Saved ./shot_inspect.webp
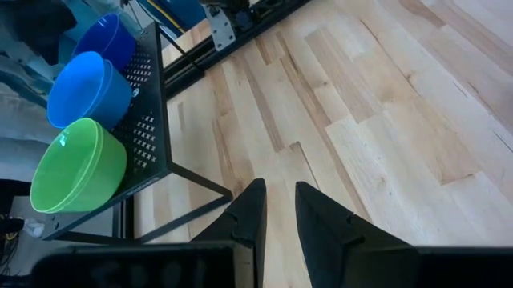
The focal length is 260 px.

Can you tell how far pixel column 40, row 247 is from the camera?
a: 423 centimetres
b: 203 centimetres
b
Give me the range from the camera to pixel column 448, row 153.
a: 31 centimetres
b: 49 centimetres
a
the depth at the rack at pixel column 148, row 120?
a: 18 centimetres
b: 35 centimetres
b
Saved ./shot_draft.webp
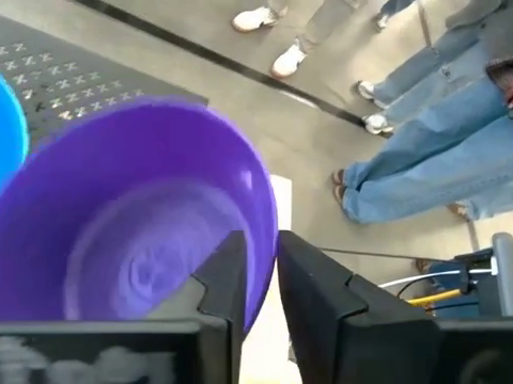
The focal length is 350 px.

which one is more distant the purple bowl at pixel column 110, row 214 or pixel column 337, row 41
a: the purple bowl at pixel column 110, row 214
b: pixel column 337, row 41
b
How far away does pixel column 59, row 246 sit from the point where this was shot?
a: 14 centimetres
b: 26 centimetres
a
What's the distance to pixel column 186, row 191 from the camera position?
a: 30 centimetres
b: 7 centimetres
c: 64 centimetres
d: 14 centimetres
d
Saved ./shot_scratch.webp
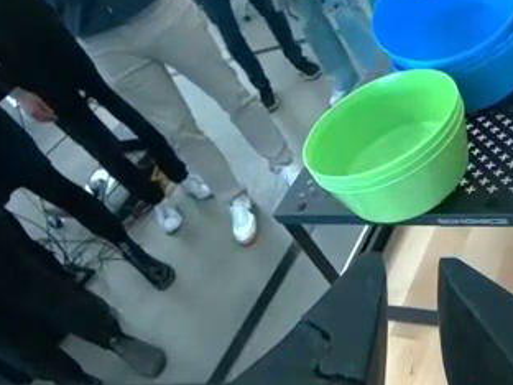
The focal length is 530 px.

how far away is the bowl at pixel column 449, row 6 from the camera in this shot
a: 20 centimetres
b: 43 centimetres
b
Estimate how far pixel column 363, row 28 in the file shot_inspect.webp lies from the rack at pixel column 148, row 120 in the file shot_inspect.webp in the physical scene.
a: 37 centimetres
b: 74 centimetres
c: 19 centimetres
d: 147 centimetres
a
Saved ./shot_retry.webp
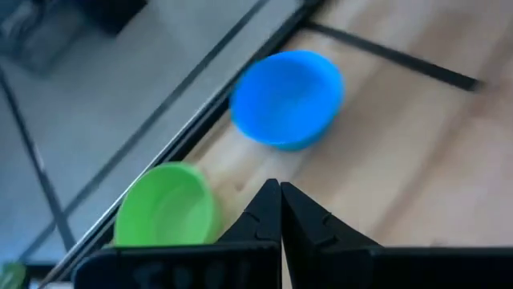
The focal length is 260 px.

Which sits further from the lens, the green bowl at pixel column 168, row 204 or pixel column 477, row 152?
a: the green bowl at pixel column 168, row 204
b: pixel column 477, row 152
a
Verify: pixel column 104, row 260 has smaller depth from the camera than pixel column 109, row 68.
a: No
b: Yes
b
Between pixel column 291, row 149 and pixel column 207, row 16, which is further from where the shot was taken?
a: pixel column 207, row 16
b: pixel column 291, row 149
a
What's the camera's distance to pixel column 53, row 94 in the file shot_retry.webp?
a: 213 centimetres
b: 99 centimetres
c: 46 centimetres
a
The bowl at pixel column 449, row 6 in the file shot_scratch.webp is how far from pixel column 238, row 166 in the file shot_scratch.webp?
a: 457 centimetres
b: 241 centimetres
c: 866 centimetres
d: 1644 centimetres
b
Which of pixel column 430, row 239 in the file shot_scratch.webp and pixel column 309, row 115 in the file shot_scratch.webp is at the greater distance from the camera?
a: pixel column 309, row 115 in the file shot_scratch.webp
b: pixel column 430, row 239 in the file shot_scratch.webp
a
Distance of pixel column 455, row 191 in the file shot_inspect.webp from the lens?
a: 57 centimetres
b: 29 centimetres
b
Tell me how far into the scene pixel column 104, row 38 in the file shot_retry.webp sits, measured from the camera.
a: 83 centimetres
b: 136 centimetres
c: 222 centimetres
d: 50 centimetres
c
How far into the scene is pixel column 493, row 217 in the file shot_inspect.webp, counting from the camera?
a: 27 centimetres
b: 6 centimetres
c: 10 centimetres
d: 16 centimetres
a
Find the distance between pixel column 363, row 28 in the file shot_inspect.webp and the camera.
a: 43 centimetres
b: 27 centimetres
a
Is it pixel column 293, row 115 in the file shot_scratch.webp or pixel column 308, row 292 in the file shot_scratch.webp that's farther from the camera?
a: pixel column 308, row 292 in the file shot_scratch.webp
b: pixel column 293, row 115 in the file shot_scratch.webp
b
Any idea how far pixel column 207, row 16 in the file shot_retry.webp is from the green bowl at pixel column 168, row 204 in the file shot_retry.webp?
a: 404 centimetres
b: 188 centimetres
b
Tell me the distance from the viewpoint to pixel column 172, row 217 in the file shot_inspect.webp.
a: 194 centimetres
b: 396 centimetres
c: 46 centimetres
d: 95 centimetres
c
